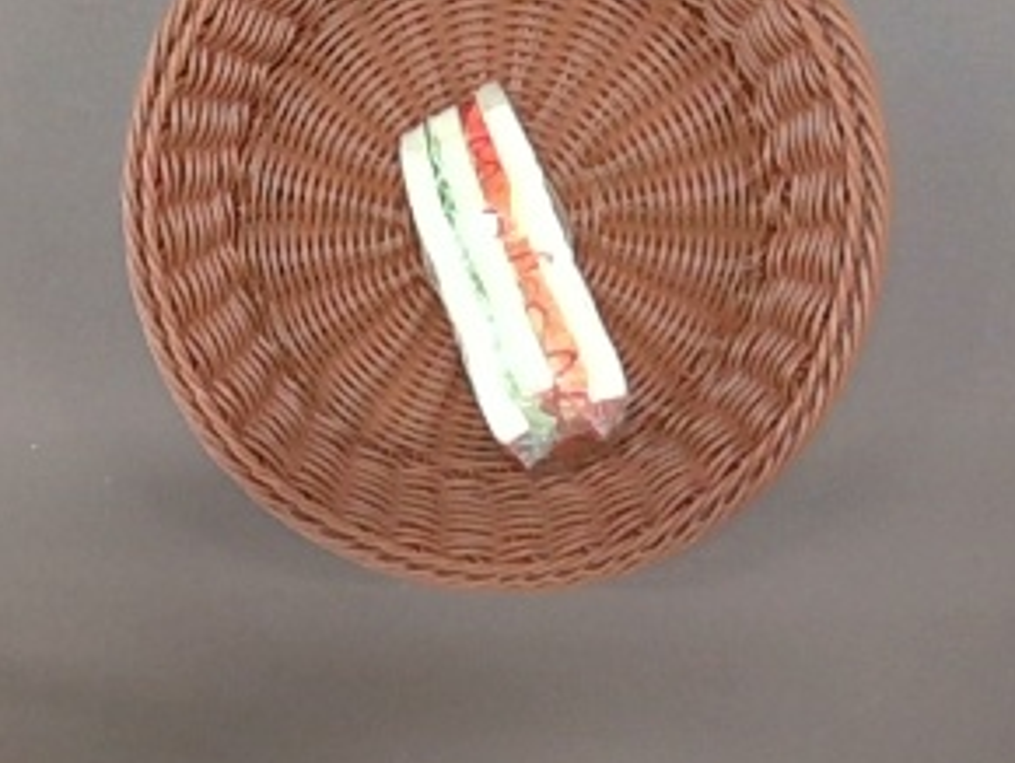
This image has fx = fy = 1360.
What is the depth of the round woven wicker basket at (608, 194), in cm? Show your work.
Real span ~ 29.0 cm
Edge pixels: (127, 194), (887, 194)
Span in the image = 887 - 127 = 760 px
Depth = focal length * real span / span in the image = 1360 * 29.0 / 760 = 51.9 cm
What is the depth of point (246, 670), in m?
0.639
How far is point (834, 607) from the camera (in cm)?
61.4
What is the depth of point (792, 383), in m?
0.539
